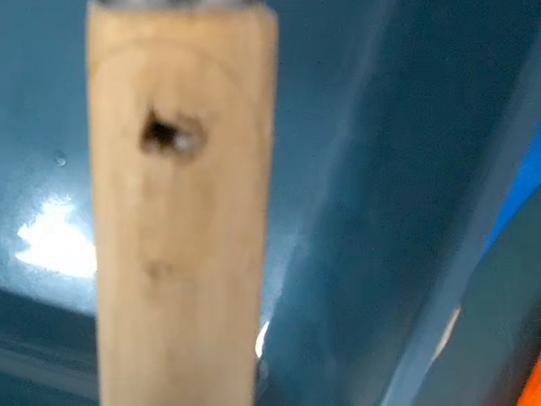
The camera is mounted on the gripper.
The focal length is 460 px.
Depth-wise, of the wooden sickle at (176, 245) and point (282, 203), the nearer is the wooden sickle at (176, 245).
